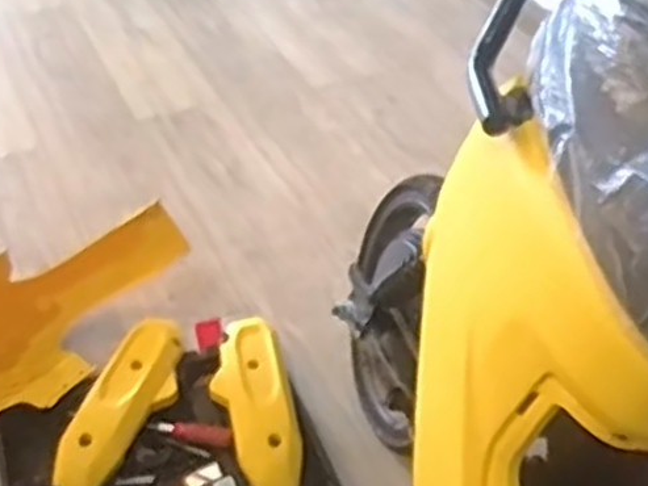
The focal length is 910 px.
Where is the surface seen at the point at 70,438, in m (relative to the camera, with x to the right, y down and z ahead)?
(-0.336, 0.259, 1.200)

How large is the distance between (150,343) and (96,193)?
455mm

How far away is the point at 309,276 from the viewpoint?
4.914ft

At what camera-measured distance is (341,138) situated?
183.1 cm

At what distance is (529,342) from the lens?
0.727m

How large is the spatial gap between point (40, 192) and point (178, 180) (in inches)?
10.08

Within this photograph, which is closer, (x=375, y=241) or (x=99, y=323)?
(x=375, y=241)

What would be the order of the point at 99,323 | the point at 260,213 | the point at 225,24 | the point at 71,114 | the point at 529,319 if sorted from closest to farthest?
the point at 529,319
the point at 99,323
the point at 260,213
the point at 71,114
the point at 225,24

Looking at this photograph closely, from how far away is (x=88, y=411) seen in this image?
122.5 cm

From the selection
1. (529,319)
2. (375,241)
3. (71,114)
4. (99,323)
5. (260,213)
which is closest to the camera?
(529,319)

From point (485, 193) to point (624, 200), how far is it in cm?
23.9

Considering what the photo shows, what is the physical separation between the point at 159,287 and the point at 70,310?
16.8cm

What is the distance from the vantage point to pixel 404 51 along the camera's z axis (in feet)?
7.296

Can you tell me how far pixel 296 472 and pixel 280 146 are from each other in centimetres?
82.7

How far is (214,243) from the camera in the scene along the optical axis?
60.29 inches

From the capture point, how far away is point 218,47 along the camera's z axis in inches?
81.23

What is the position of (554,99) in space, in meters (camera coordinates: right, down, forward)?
(0.183, -0.114, 0.720)

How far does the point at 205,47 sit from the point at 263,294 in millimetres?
826

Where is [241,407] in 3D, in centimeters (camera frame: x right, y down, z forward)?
(-11.3, 22.5, 123.4)

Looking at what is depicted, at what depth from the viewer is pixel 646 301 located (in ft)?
1.975

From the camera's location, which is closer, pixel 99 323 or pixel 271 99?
pixel 99 323

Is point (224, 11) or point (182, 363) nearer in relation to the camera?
point (182, 363)

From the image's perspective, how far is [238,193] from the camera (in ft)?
5.381
